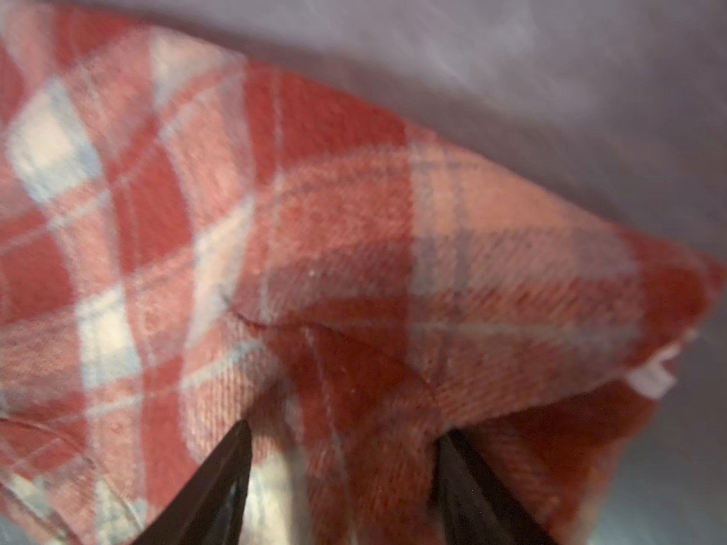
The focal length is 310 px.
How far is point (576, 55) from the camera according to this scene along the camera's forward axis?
3.96 inches

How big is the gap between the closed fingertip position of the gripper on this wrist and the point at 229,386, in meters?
0.04

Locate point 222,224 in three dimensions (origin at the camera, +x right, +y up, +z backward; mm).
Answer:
(-48, 15, -99)

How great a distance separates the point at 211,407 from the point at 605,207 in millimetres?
138

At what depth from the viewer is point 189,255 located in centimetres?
10.6

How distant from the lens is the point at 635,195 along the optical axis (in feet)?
0.32

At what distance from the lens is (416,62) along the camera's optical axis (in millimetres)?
113

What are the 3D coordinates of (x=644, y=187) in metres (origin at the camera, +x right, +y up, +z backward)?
(0.081, 0.023, -0.096)

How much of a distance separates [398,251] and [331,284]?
22 mm

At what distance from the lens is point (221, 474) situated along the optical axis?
0.239ft

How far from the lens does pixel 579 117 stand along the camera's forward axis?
0.329 ft

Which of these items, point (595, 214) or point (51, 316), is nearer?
point (595, 214)

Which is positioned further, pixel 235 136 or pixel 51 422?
pixel 51 422

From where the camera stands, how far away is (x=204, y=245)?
10.3cm

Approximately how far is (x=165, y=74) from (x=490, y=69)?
0.11m

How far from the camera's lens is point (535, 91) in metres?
0.10

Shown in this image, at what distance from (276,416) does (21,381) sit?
0.14 meters

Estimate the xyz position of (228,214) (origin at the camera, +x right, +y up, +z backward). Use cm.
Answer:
(-4.5, 1.8, -9.8)

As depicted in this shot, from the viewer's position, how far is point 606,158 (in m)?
0.10

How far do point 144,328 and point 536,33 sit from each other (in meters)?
0.17

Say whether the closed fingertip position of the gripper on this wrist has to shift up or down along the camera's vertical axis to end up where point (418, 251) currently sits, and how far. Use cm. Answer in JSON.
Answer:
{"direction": "up", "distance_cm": 5.4}

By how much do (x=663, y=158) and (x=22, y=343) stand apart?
259 mm

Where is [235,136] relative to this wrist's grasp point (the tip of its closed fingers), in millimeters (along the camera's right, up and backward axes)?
(-32, 89, 0)

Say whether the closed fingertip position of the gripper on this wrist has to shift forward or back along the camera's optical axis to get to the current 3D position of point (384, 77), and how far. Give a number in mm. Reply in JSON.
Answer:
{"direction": "forward", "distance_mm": 20}
